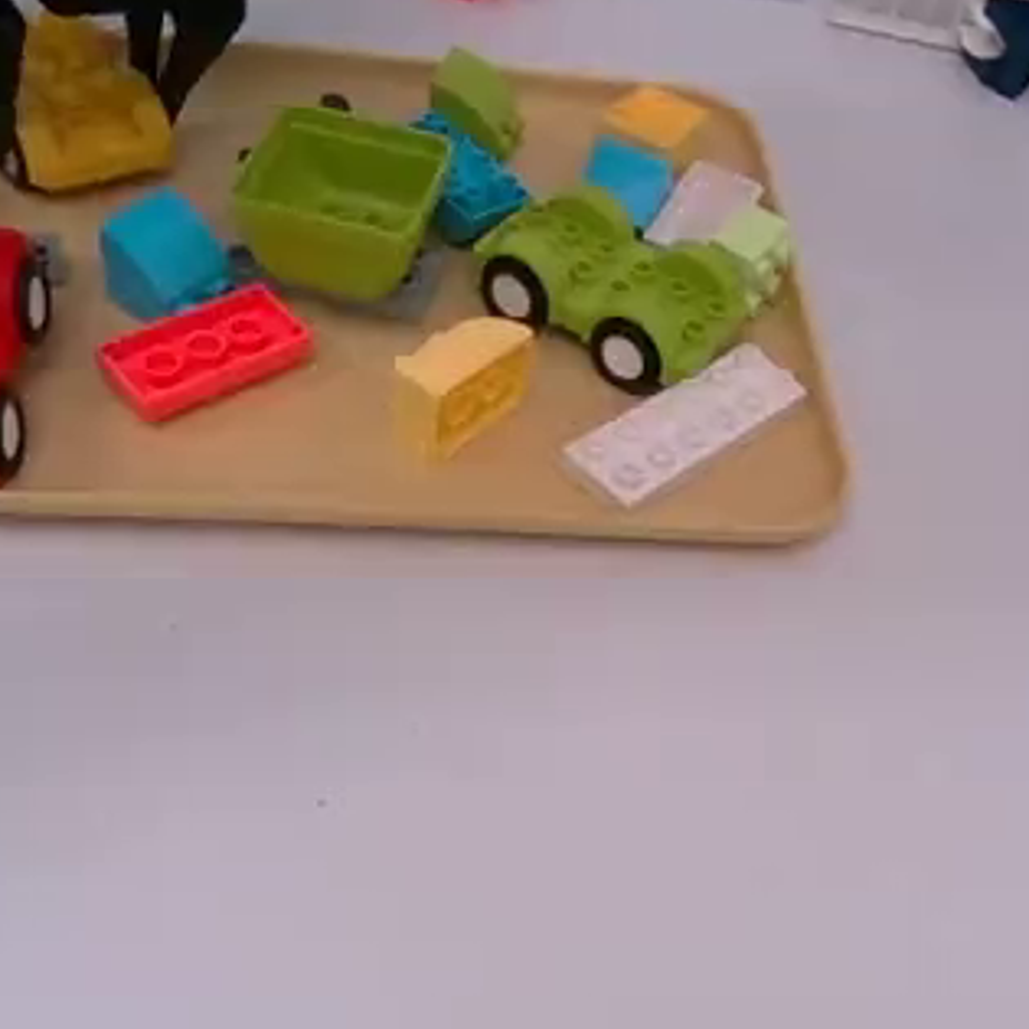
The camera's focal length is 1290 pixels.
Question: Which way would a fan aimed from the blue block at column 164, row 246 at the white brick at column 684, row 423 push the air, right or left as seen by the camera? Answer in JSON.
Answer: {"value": "right"}

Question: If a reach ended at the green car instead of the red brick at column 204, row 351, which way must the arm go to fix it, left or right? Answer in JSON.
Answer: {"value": "left"}

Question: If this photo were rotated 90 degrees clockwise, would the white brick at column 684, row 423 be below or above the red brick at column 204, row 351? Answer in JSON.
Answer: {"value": "below"}

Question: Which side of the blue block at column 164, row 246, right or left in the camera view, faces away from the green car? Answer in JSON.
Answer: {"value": "left"}

